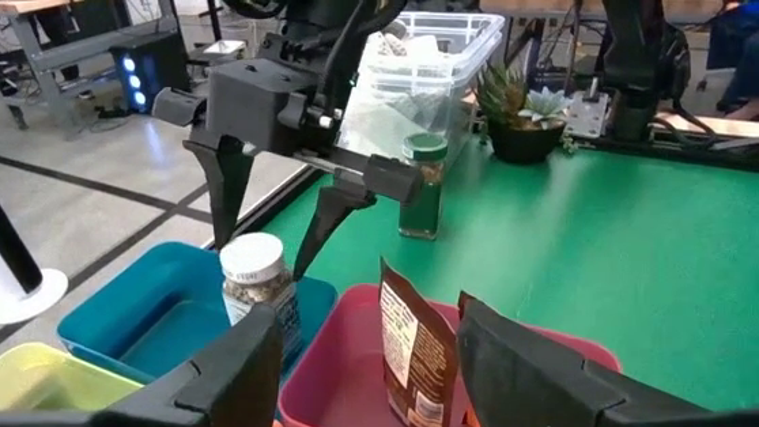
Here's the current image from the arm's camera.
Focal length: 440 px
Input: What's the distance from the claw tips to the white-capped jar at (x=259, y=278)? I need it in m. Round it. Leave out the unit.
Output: 0.20
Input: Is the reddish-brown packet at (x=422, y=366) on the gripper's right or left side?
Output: right
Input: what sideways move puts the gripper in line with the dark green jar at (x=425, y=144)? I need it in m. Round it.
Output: 0.08 to the right
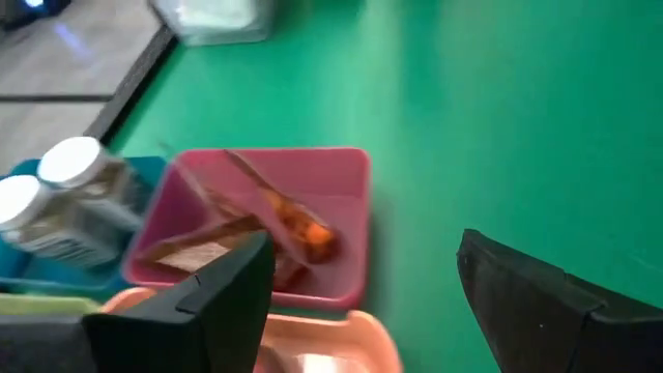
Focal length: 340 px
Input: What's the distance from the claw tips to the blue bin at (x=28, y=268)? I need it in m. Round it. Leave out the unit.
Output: 0.41
